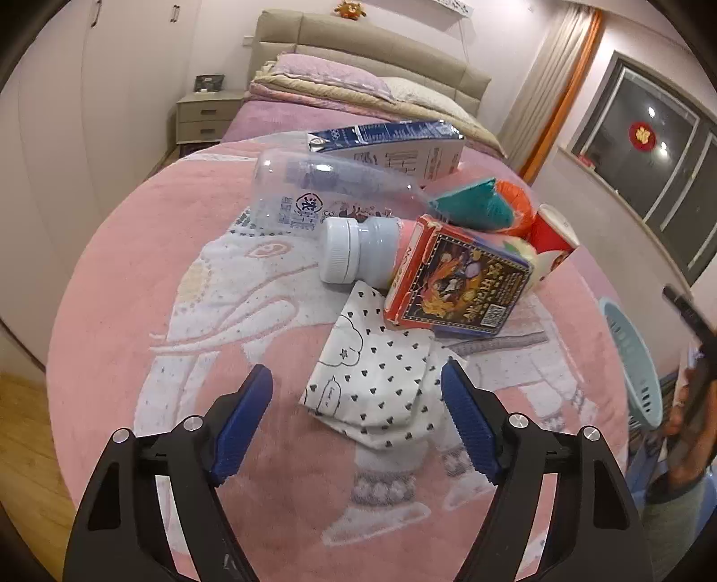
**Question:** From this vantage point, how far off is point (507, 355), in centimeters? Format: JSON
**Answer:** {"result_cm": 18.5}

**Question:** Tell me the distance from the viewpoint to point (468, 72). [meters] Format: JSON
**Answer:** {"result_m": 1.571}

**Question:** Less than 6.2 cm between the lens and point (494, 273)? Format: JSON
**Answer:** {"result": false}

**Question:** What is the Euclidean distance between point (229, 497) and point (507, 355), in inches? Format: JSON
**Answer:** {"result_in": 7.9}

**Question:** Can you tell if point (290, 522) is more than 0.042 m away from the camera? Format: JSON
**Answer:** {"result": true}

